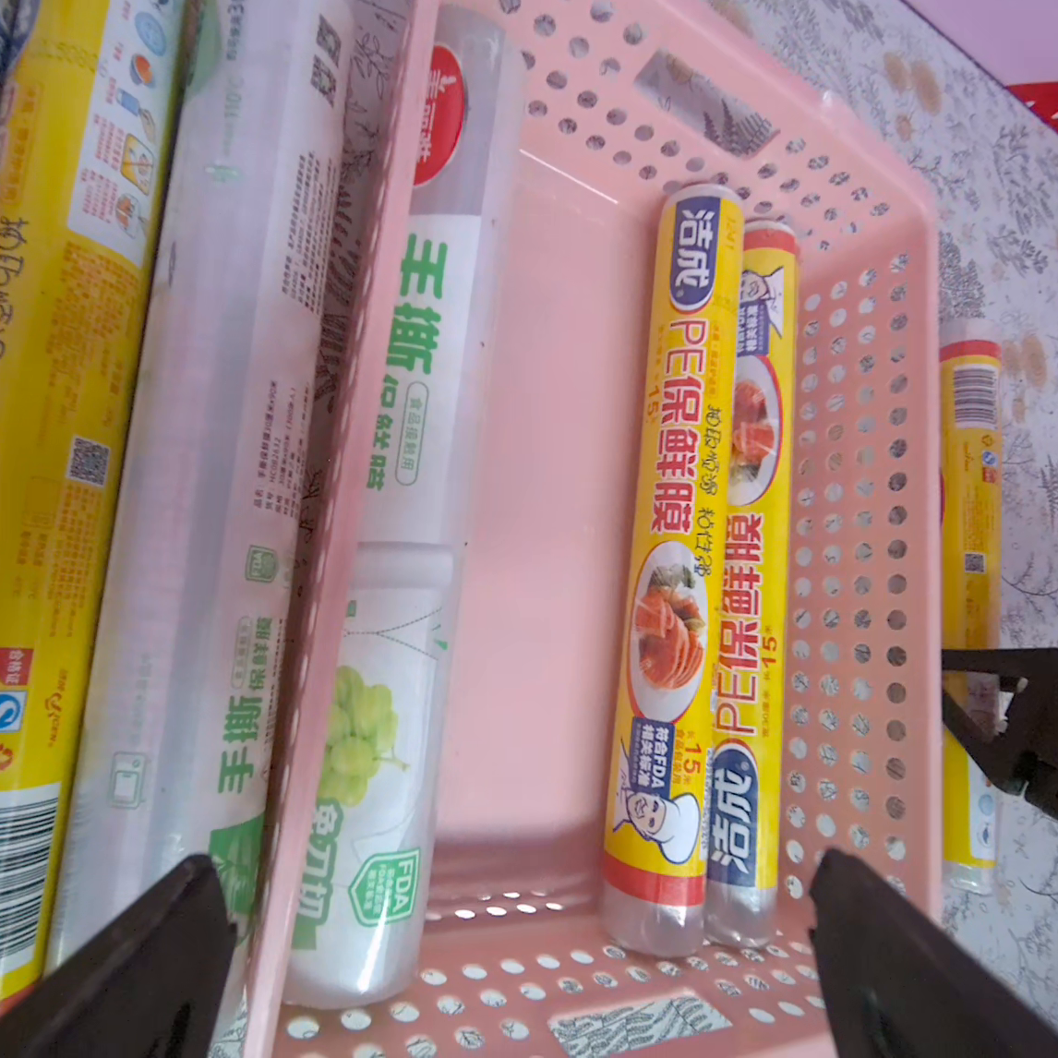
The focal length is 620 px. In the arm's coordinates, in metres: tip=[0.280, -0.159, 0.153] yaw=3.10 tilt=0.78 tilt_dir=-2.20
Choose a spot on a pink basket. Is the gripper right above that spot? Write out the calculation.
Pink basket: pixel (523, 971)
Where the gripper would land: (373, 764)
Gap right in the image ≈ 0.061 m
Gap up in the image ≈ -0.074 m
Image right, in the arm's axes = (cos(yaw), sin(yaw)) = (cos(3.10), sin(3.10)) = (-0.999, 0.042)
Image up, in the arm's axes = (-sin(yaw), cos(yaw)) = (-0.042, -0.999)
Move = gap right × image right + gap up × image up = 0.061 × (-0.999, 0.042) + (-0.074) × (-0.042, -0.999) = (-0.058, 0.076) m
New position = tip + move = (0.280, -0.159) + (-0.058, 0.076) = (0.222, -0.083) m
Distance to move = √((-0.058)² + 0.076²) = 0.096 m
Lined up (within 0.02 m)? 0.096 ≥ 0.02, so no
